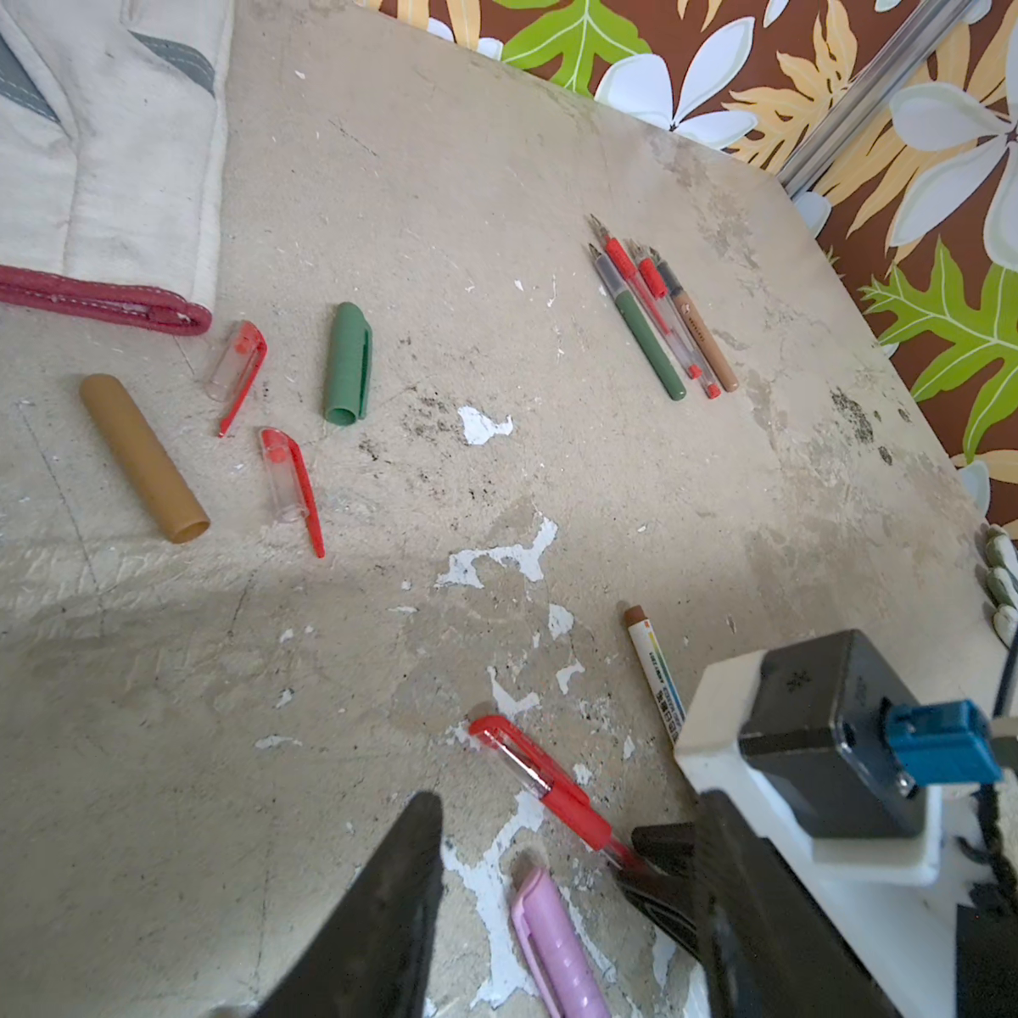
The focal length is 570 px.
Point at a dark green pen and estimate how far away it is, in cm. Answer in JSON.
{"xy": [627, 305], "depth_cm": 38.8}
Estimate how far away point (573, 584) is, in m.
0.27
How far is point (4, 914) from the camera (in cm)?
13.8
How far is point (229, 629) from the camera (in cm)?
18.9
